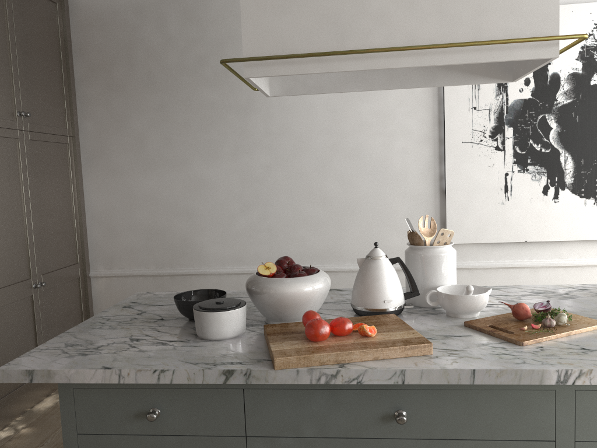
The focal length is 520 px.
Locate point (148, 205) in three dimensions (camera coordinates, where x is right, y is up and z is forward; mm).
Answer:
(-947, 116, 3274)

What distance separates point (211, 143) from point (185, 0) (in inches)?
34.2

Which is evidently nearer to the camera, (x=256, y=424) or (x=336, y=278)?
(x=256, y=424)

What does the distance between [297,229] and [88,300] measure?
143cm

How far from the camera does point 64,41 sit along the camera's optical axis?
3184mm

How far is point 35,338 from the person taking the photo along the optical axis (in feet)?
9.25

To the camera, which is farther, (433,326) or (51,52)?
(51,52)

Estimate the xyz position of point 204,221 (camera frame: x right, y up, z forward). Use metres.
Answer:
(-0.59, 0.01, 3.25)

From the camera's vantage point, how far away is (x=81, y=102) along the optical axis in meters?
3.26

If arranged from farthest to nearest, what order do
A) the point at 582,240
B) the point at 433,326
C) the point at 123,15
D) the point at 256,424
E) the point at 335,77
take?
1. the point at 123,15
2. the point at 582,240
3. the point at 335,77
4. the point at 433,326
5. the point at 256,424

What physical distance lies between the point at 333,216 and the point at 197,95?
1116mm

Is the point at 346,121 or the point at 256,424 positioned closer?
the point at 256,424

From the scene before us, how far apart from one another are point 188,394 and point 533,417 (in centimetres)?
88

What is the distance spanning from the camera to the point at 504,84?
9.62 feet

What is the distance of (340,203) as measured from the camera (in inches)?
124

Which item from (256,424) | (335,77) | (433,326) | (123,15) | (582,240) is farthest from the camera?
(123,15)

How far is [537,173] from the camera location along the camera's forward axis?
116 inches

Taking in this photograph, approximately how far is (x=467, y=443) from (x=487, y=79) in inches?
48.0

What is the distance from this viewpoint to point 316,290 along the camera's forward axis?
5.12ft

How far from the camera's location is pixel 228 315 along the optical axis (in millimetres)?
1477

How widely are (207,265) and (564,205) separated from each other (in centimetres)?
215

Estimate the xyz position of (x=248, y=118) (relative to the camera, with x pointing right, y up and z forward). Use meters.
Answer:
(-0.30, 0.64, 3.15)

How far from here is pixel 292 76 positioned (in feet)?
6.29
